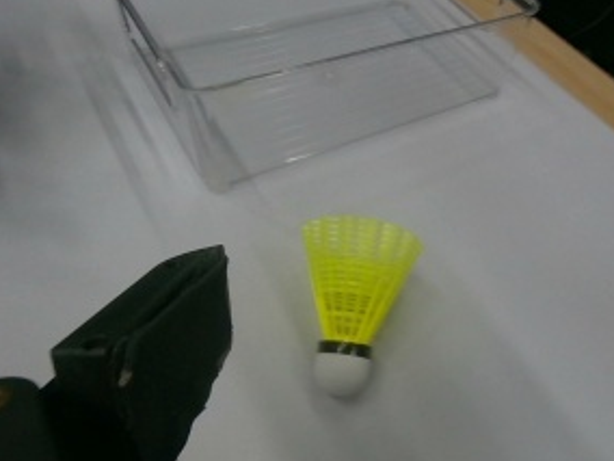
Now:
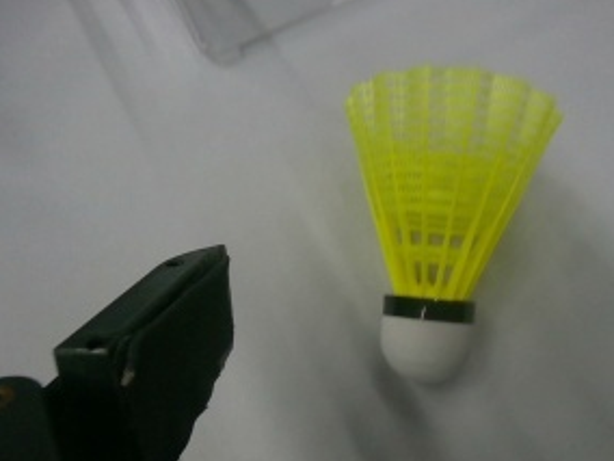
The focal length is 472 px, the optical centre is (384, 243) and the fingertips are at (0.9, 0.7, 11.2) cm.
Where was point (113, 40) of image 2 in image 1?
[140, 169]
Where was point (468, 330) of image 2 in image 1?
[369, 363]
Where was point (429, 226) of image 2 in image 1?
[347, 300]
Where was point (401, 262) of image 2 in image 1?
[329, 321]
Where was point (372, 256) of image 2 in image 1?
[310, 321]
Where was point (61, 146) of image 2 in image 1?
[99, 237]
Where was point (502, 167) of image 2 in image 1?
[388, 271]
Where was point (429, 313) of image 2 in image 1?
[345, 350]
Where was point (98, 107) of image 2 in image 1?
[127, 213]
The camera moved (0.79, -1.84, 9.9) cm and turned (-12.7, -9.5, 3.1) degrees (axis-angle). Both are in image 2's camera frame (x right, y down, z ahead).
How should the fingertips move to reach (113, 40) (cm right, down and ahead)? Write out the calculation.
In image 1: (140, 169)
Lens distortion: small
With the camera's turn undone = (140, 169) rotated by (12.7, 9.5, -3.1) degrees = (215, 77)
Parallax in x = 215 − 113 = 102 px
Pixels from centre = 215 − 384 = -169 px
Depth = (focal length × move right − pixels from centre × move ahead) / parallax = (472 × 0.79 − (-169) × 9.9) / 102 = (372.88 − (-1673.1)) / 102 = 2045.98 / 102 = 20.1 cm
Right of the camera ≈ -11.7 cm
Down from the camera ≈ -8.7 cm
From the fingertips = (right, down, depth) − fingertips = (-11.7, -8.7, 20.1) − (0.9, 0.7, 11.2) = (-12.6, -9.4, 8.9) cm
Between the fingers? no
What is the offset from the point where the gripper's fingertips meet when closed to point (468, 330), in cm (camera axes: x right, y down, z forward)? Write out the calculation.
In image 1: (369, 363)
Lens distortion: small
With the camera's turn undone = (369, 363) rotated by (12.7, 9.5, -3.1) degrees = (451, 255)
Parallax in y = 255 − 330 = -75 px
Pixels from centre = 255 − 243 = 12 px
Depth = (focal length × move down − pixels from centre × move ahead) / parallax = (472 × (-1.84) − 12 × 9.9) / (-75) = (-868.48 − 118.8) / (-75) = -987.28 / (-75) = 13.2 cm
Right of the camera = (x − centre x) × depth / focal length = (468 − 384) × 13.2 / 472 = 2.3 cm
Down from the camera = (y − centre y) × depth / focal length = (330 − 243) × 13.2 / 472 = 2.4 cm
From the fingertips = (right, down, depth) − fingertips = (2.3, 2.4, 13.2) − (0.9, 0.7, 11.2) = (1.4, 1.7, 2.0) cm
Between the fingers? no
